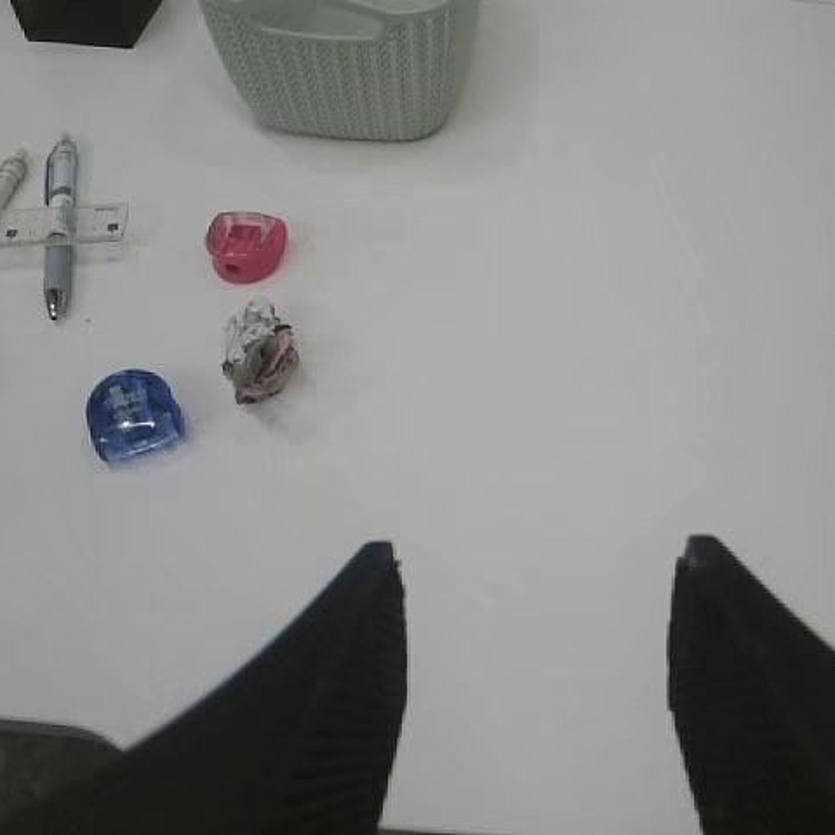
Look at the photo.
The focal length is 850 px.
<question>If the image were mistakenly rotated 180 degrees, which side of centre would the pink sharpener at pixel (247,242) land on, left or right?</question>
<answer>right</answer>
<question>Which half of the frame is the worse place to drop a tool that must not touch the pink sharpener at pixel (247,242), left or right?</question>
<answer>left</answer>
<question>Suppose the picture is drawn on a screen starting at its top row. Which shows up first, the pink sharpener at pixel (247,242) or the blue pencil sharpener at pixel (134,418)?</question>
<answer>the pink sharpener</answer>
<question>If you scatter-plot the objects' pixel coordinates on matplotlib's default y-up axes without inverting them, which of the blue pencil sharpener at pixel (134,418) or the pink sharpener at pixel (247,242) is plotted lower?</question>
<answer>the pink sharpener</answer>
